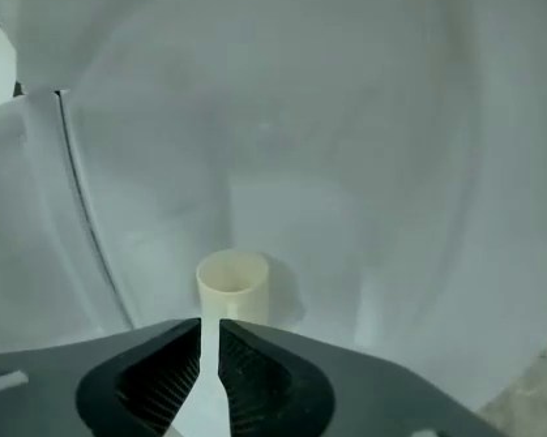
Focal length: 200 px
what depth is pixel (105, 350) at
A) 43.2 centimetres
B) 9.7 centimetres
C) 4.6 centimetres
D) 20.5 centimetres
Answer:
C
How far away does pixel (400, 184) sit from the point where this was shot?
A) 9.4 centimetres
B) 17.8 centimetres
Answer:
B
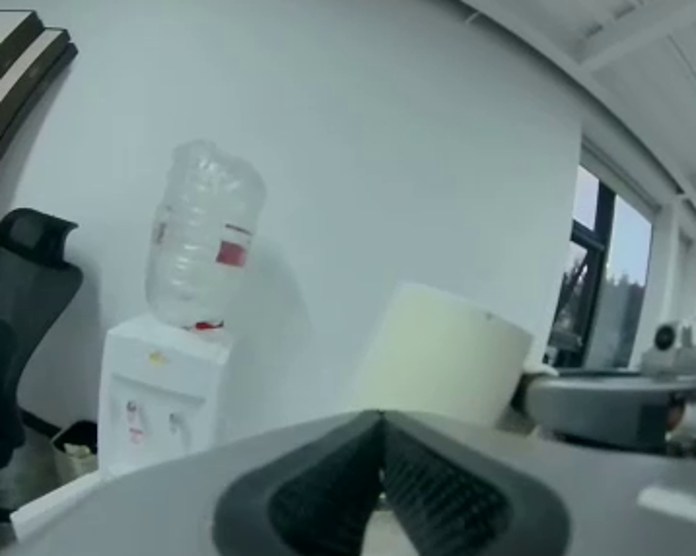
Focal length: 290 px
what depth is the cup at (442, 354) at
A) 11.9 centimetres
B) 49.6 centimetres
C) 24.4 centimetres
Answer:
A
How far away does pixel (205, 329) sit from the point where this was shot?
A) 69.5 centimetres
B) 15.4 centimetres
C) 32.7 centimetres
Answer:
A
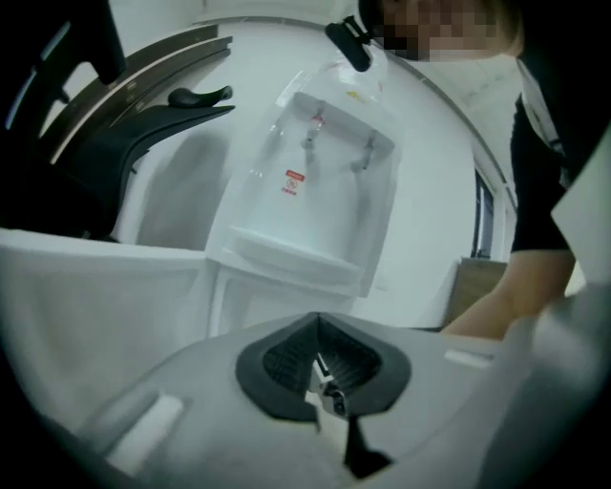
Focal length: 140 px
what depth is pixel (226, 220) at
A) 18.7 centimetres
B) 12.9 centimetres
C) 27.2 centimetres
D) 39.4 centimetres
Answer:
A
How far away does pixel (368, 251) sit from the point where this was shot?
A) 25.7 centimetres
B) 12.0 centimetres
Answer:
A
